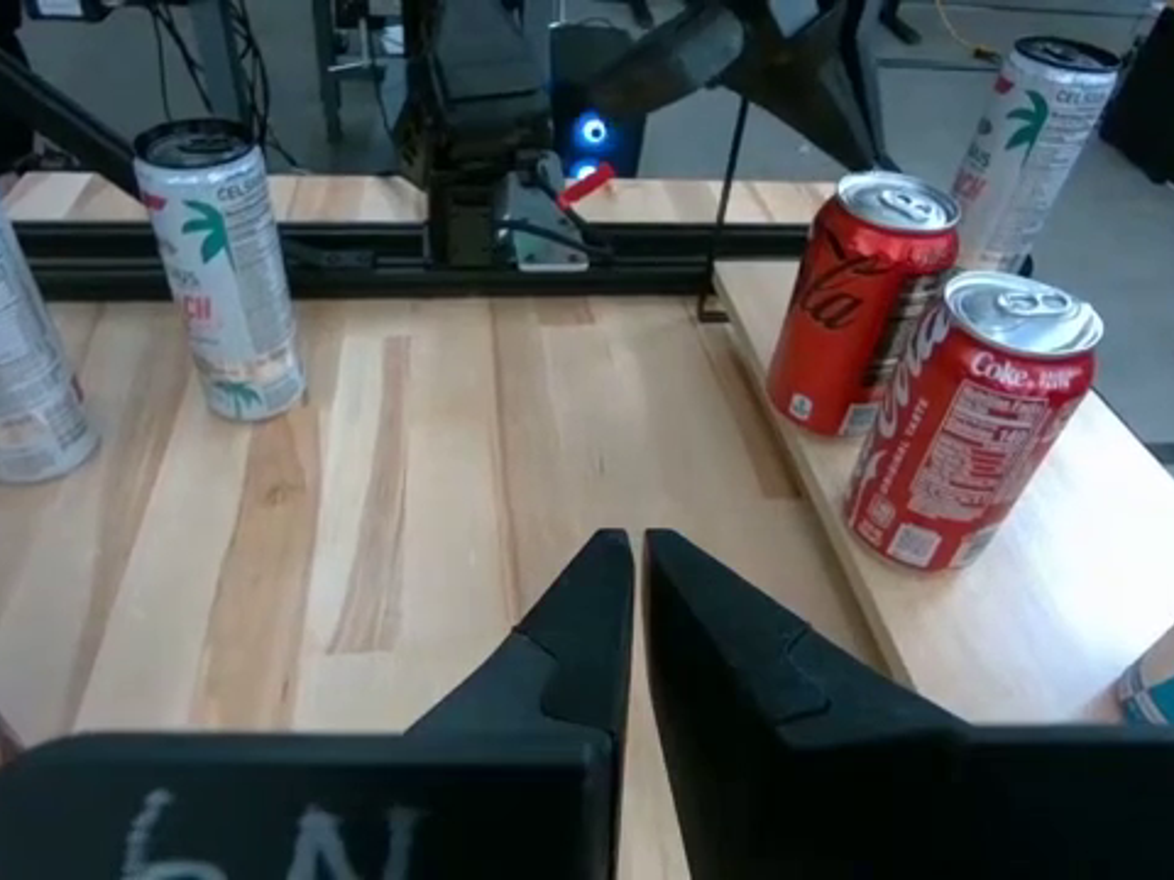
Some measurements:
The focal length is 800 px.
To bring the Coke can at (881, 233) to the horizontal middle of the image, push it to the left.
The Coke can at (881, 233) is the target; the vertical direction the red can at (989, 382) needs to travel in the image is up.
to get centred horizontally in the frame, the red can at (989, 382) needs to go left.
